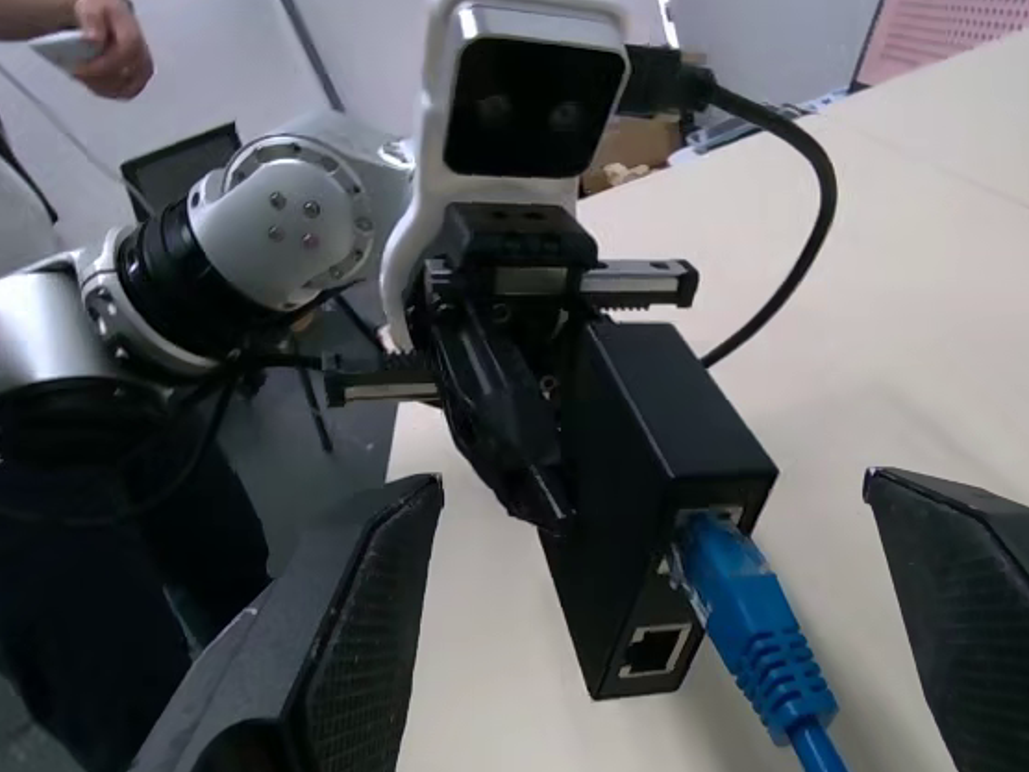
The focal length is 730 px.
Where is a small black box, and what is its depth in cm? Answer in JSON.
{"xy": [657, 447], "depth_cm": 11.7}
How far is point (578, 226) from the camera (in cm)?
19.4
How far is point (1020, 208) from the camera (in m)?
0.401
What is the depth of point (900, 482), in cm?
9.9
